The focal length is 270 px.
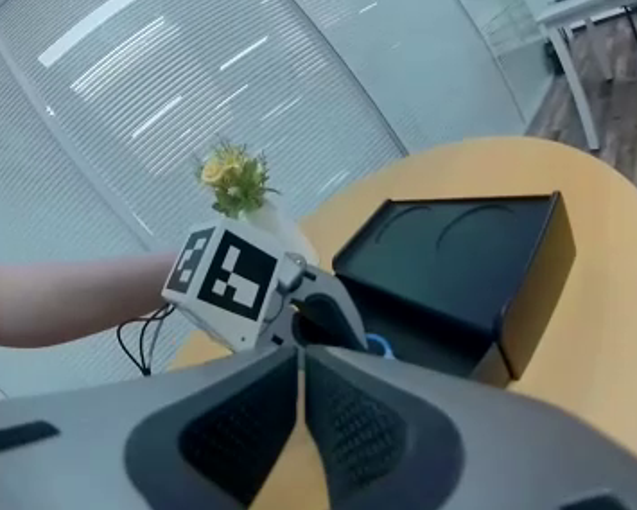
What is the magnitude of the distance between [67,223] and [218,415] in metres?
1.112

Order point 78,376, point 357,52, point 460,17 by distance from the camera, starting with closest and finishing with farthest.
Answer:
point 78,376
point 357,52
point 460,17

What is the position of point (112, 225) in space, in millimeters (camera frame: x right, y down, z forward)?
(-739, -85, 816)

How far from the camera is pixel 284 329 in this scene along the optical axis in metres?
0.239

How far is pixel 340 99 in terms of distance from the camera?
105.7cm

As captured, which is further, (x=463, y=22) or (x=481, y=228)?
(x=463, y=22)

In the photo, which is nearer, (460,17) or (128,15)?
(128,15)

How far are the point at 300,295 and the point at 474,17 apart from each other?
87.73 inches

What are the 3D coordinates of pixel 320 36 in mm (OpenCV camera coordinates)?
(22, -952, 959)

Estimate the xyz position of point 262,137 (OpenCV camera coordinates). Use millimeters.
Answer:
(-214, -453, 967)

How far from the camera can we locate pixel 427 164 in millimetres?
601

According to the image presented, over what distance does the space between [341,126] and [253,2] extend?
26.32 inches

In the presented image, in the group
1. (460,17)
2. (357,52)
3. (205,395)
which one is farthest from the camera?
(460,17)

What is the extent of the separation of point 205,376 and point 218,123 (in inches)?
40.21

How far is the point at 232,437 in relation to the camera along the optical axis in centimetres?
7.7

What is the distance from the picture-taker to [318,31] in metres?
0.950

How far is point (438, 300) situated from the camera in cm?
22.3

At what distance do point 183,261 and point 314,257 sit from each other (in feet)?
1.245

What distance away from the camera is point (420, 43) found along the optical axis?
3.831 ft

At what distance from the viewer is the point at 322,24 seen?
949 millimetres

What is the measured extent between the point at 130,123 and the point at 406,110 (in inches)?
48.72

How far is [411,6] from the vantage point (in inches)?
43.38
